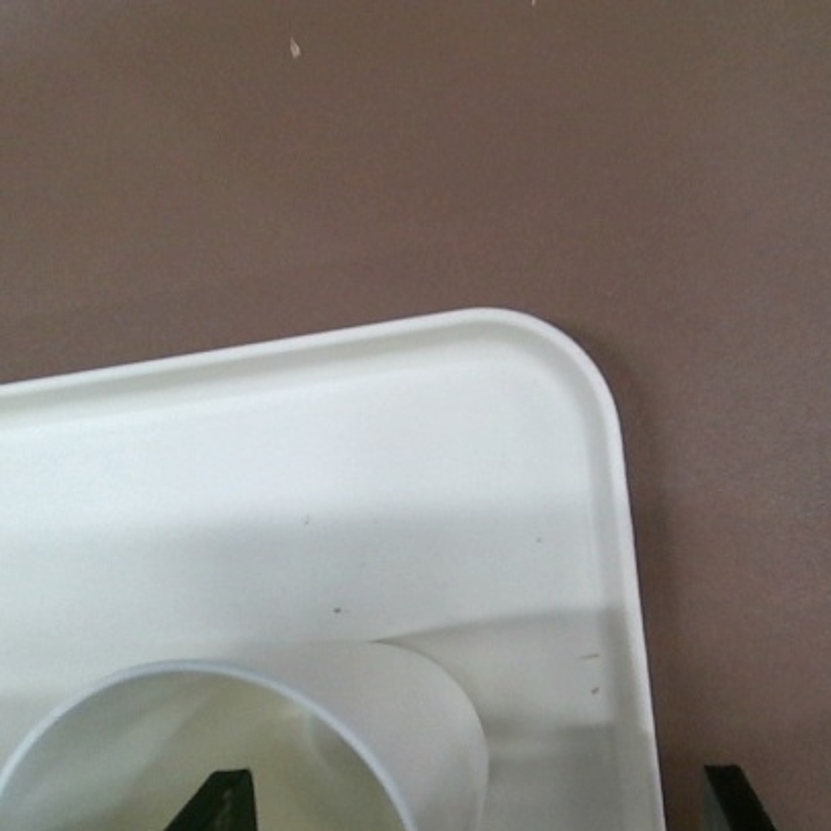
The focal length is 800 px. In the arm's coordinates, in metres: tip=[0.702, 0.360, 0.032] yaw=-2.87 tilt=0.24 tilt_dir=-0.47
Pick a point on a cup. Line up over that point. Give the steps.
Cup: at (357, 737)
Spot straight below the gripper: (476, 782)
Gap right in the picture ~ -0.012 m
Gap up in the picture ~ 0.018 m
Picture right, in the arm's axes = (cos(yaw), sin(yaw)) = (cos(-2.87), sin(-2.87)) = (-0.963, -0.268)
Picture up, in the arm's axes = (-sin(yaw), cos(yaw)) = (0.268, -0.963)
Move = gap right * picture right + gap up * picture up = -0.012 * (-0.963, -0.268) + 0.018 * (0.268, -0.963) = (0.016, -0.014) m
New position = tip + move = (0.702, 0.360) + (0.016, -0.014) = (0.718, 0.346) m
Length of the move = sqrt(0.016**2 + (-0.014)**2) = 0.021 m
Lined up to begin with (within 0.02 m)? 0.021 >= 0.02, so no
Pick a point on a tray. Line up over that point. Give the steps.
Tray: at (408, 482)
Spot straight below the gripper: (476, 782)
Gap right in the picture ~ -0.024 m
Gap up in the picture ~ 0.065 m
Picture right, in the arm's axes = (cos(yaw), sin(yaw)) = (cos(-2.87), sin(-2.87)) = (-0.963, -0.268)
Picture up, in the arm's axes = (-sin(yaw), cos(yaw)) = (0.268, -0.963)
Move = gap right * picture right + gap up * picture up = -0.024 * (-0.963, -0.268) + 0.065 * (0.268, -0.963) = (0.041, -0.056) m
New position = tip + move = (0.702, 0.360) + (0.041, -0.056) = (0.743, 0.304) m
Length of the move = sqrt(0.041**2 + (-0.056)**2) = 0.069 m
Lined up to begin with (within 0.02 m)? 0.069 >= 0.02, so no
